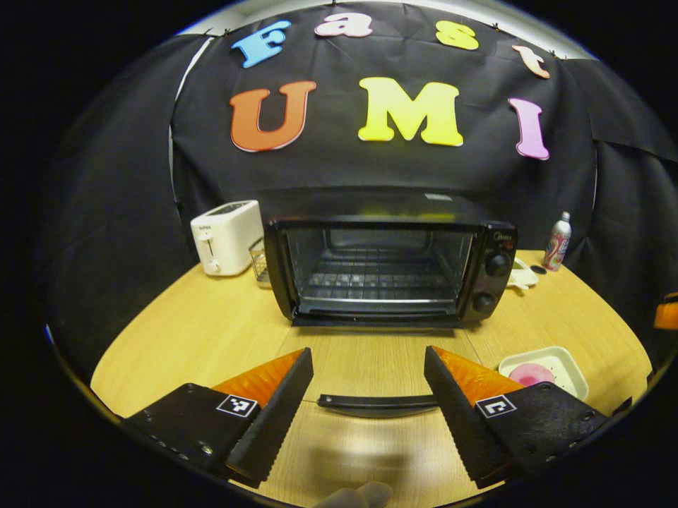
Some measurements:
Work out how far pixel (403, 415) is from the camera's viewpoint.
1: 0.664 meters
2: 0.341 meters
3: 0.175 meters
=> 3
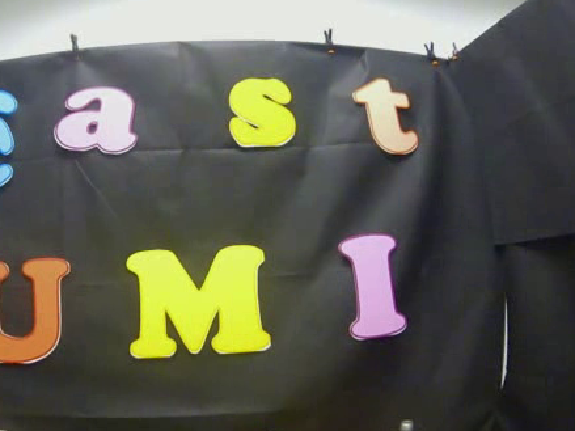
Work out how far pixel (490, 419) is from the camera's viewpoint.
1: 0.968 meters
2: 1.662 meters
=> 1
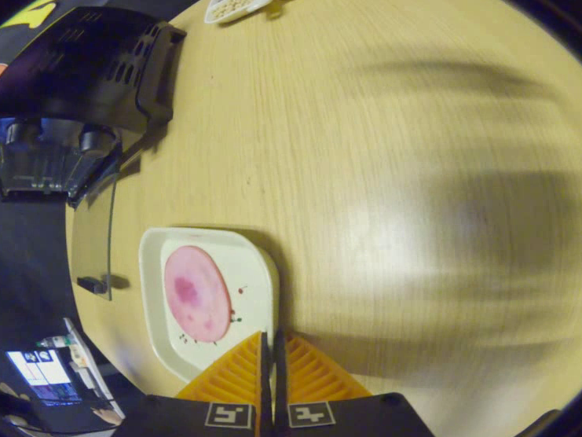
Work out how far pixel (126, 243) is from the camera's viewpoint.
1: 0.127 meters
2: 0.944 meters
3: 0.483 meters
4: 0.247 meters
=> 4
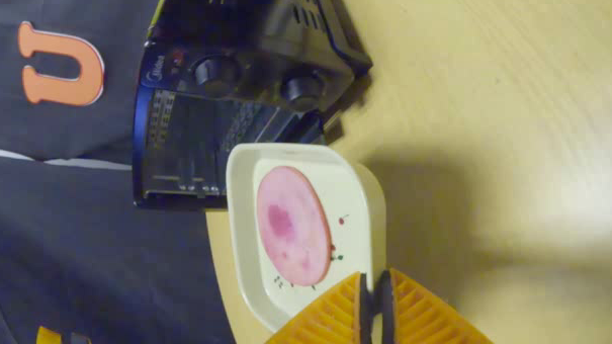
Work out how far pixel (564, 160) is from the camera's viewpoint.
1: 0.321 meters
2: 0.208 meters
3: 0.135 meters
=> 3
